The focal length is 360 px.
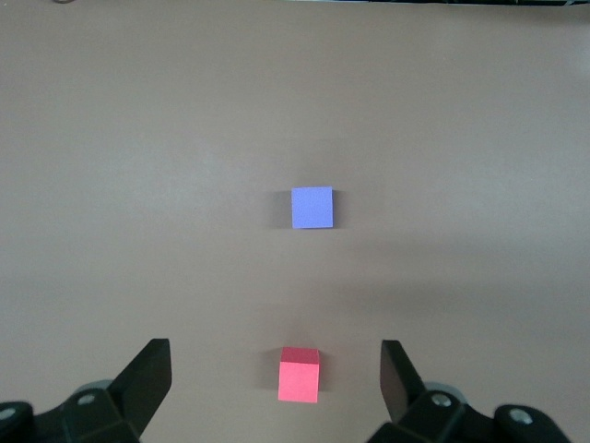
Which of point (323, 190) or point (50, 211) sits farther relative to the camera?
point (50, 211)

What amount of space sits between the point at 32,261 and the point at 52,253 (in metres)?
0.04

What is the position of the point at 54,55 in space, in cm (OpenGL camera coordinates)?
(-40.3, 28.1, -58.8)

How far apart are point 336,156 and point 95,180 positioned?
0.41 meters

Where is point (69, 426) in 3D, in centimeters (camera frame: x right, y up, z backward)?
(-6.1, -5.4, -9.5)

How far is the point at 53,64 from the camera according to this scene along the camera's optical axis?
0.59 m

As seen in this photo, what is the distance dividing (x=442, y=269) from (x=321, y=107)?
13.18 inches

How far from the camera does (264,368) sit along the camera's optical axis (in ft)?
1.99

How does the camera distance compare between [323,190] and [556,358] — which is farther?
[556,358]

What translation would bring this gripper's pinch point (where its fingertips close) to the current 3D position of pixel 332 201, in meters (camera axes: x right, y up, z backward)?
(0.067, 0.102, -0.428)

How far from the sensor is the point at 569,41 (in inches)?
22.57

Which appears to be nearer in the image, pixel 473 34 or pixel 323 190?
pixel 323 190

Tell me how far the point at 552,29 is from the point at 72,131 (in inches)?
31.70

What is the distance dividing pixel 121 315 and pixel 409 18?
27.08 inches

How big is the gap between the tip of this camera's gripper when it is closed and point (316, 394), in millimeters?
432

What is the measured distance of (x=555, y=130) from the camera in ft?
1.90

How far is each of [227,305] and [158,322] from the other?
122 mm

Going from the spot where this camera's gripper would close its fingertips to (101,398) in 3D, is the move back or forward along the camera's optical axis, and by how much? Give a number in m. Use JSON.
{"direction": "back", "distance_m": 0.057}

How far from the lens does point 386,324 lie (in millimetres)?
599

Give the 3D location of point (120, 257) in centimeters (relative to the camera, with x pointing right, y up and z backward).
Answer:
(-30.1, -5.5, -60.2)

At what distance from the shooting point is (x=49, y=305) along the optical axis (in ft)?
1.99

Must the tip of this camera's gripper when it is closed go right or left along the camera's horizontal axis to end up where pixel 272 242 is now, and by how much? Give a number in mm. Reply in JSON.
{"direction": "left", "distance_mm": 32}

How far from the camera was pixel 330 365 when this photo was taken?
604 mm

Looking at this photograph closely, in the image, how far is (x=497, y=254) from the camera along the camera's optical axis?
59.1 centimetres

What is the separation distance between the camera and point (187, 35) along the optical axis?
1.912 ft
